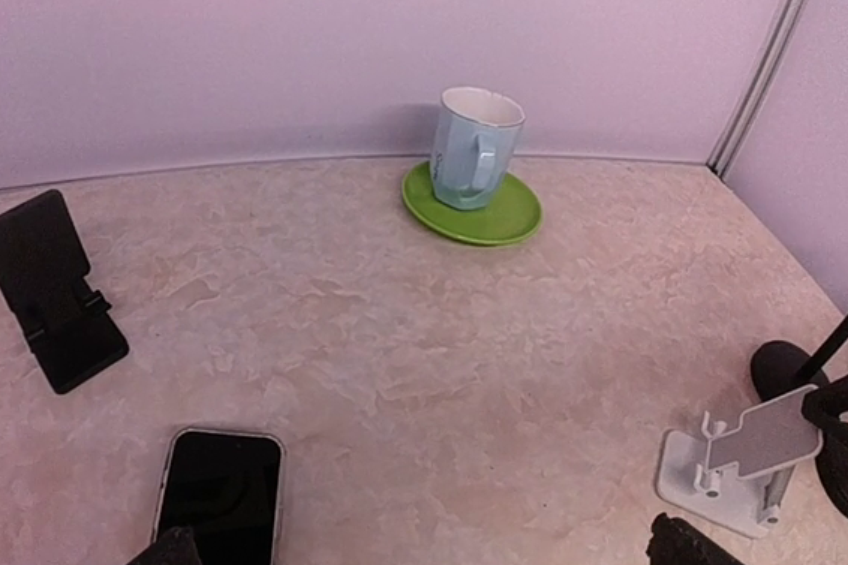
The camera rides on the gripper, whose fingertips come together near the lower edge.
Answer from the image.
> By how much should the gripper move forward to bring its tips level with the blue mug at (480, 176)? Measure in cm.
~42.6 cm
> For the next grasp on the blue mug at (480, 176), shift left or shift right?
right
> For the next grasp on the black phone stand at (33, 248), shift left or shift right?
left
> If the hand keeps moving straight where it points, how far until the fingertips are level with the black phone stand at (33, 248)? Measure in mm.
~216 mm
